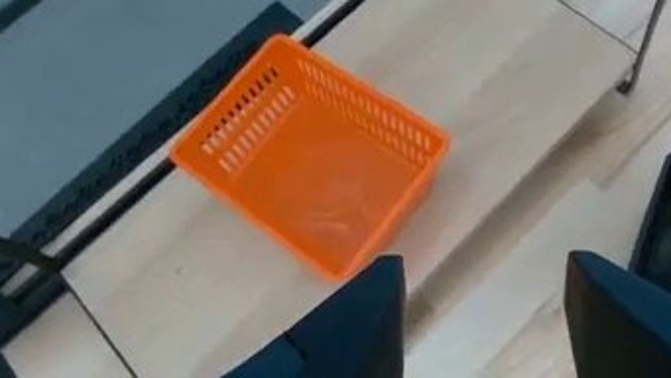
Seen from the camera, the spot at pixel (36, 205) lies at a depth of 1610mm.
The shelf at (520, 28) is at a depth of 481mm.
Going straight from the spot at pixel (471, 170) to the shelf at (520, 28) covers 124mm.
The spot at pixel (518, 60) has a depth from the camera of 473mm.
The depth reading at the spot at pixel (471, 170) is 454mm.
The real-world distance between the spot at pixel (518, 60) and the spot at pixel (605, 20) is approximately 99mm.
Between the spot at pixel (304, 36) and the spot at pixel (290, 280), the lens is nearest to the spot at pixel (290, 280).
